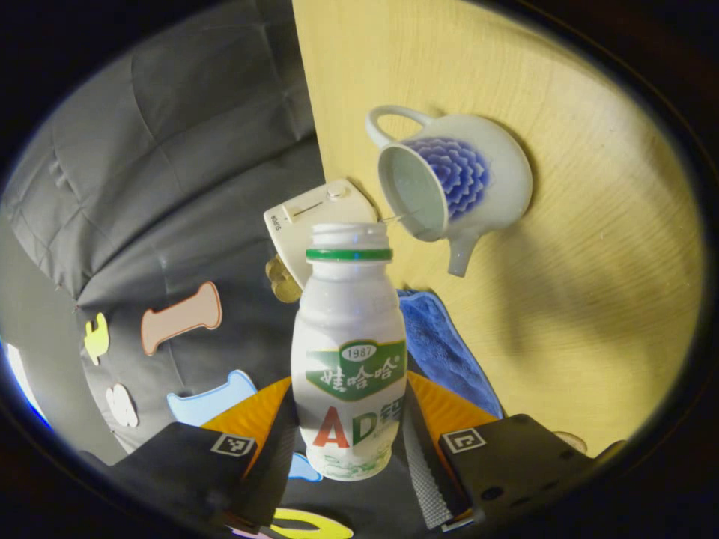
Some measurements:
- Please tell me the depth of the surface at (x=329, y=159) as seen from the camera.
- 45 cm.
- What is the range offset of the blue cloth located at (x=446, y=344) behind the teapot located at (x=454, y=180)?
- 23 cm.
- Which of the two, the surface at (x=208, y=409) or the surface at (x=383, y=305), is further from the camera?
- The surface at (x=208, y=409).
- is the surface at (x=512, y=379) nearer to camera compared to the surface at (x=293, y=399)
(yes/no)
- No.
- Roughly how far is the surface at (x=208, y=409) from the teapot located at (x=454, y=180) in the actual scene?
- 64 cm.
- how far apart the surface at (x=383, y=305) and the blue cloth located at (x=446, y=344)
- 28 cm.
